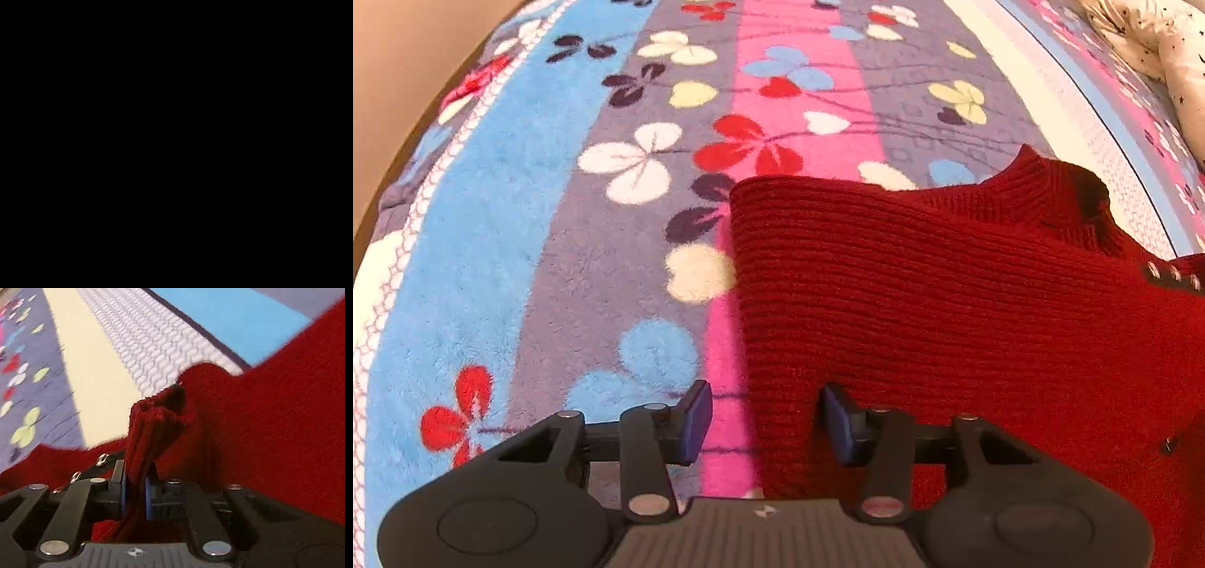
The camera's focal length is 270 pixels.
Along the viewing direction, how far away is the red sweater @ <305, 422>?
about 20.3 cm
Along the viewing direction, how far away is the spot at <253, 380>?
about 24.6 cm
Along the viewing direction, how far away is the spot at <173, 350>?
about 35.2 cm
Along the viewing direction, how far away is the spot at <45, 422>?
about 39.7 cm
